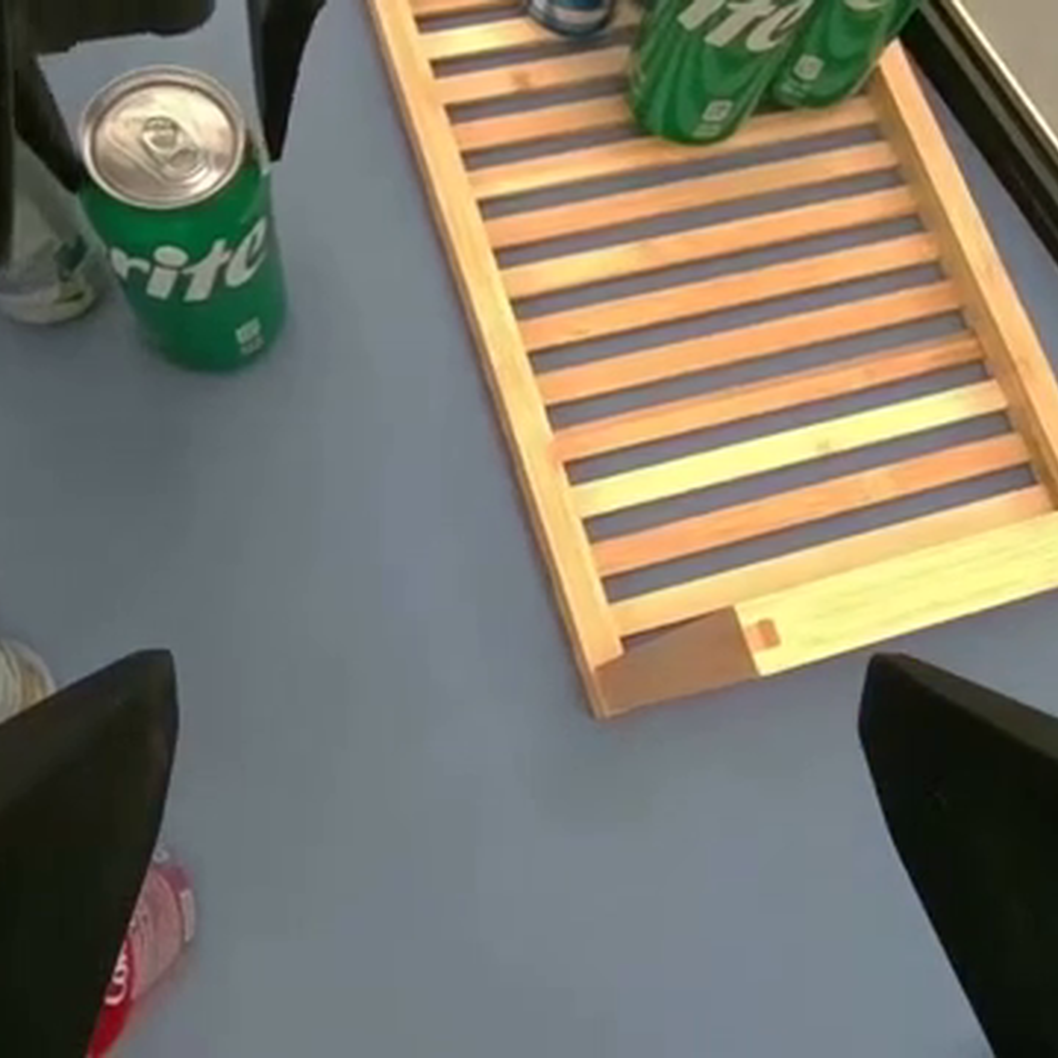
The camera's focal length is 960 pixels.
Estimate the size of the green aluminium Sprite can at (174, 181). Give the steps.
Real span ≈ 12.2 cm
Edge pixels: (159, 69), (201, 369)
Span in pixels = sqrt((201 - 159)^2 + (369 - 69)^2) = 303 px
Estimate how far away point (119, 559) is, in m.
0.399
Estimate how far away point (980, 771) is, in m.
0.086
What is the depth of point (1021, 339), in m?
0.447
